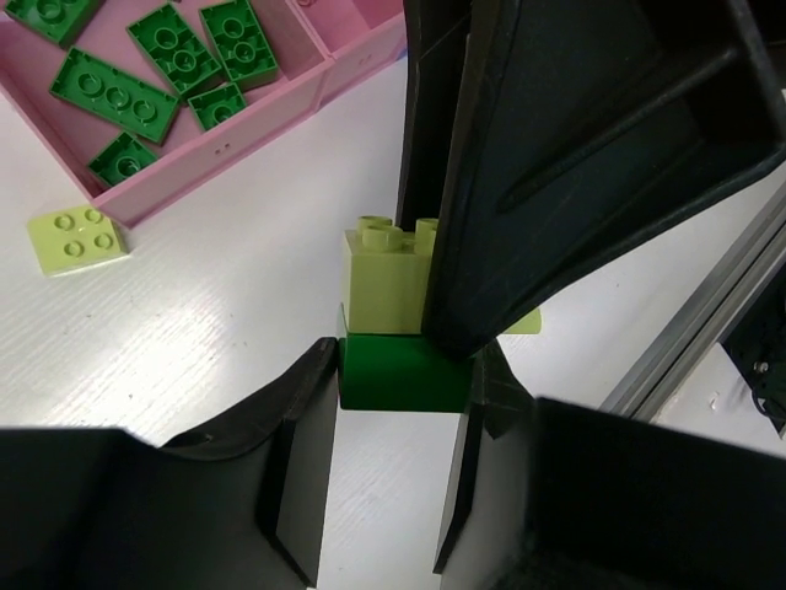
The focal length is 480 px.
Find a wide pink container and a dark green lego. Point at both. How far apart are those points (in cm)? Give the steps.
Wide pink container: pixel (359, 46), depth ≈ 27.5 cm
Dark green lego: pixel (162, 33), depth ≈ 29.1 cm
Difference in the image plane ≈ 12.2 cm
Depth difference = 29.1 − 27.5 = 1.6 cm
Straight-line distance = √(difference in the image plane² + depth difference²) = √(12.2² + 1.6²) = 12.3 cm
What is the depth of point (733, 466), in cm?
3.4
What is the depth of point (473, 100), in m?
0.09
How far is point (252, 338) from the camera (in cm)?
32.3
